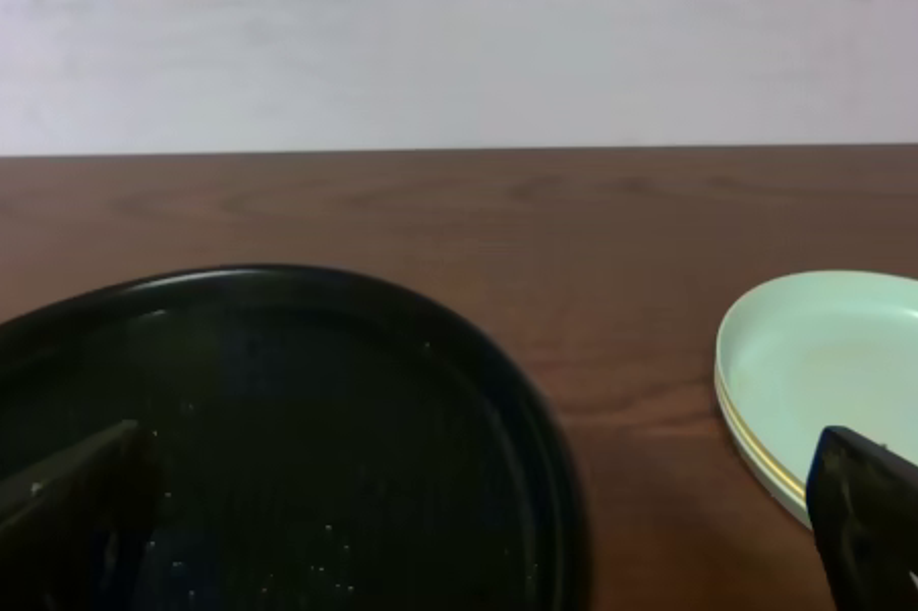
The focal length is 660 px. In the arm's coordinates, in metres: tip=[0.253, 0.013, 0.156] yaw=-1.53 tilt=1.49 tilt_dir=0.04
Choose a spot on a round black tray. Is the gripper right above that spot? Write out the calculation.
Round black tray: at (239, 428)
Spot straight below the gripper: below the picture
Gap right in the picture: about -0.134 m
Gap up in the picture: about 0.181 m
Picture right, in the arm's axes = (cos(yaw), sin(yaw)) = (cos(-1.53), sin(-1.53)) = (0.041, -0.999)
Picture up, in the arm's axes = (-sin(yaw), cos(yaw)) = (0.999, 0.041)
Move = gap right * picture right + gap up * picture up = -0.134 * (0.041, -0.999) + 0.181 * (0.999, 0.041) = (0.175, 0.141) m
Target = tip + move = (0.253, 0.013) + (0.175, 0.141) = (0.428, 0.154) m
Distance to move = sqrt(0.175^2 + 0.141^2) = 0.225 m
Lined up (within 0.02 m)? 0.225 >= 0.02, so no
